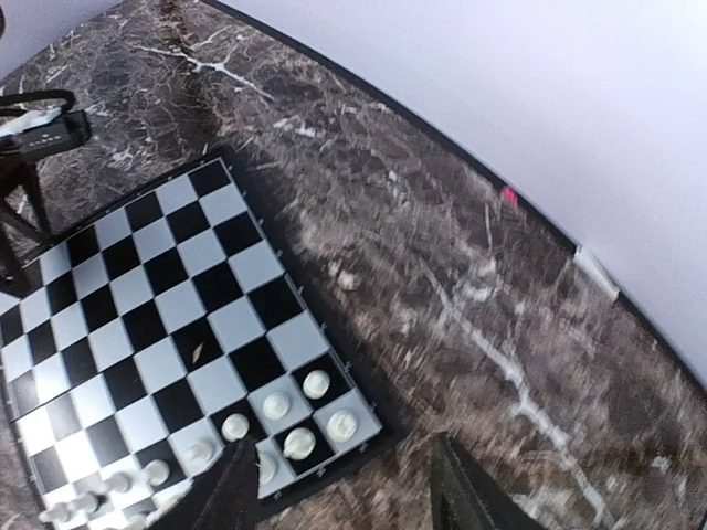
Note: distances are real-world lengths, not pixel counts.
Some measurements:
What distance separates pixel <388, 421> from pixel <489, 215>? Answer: 7.9 inches
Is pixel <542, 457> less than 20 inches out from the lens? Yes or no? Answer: Yes
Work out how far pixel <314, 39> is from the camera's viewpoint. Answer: 16.7 inches
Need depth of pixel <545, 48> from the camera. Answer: 9.4 inches
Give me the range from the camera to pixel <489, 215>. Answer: 12.7 inches
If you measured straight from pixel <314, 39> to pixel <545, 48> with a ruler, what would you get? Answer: 11.7 inches
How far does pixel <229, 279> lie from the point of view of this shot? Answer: 10.5 inches
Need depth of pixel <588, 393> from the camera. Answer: 10.2 inches
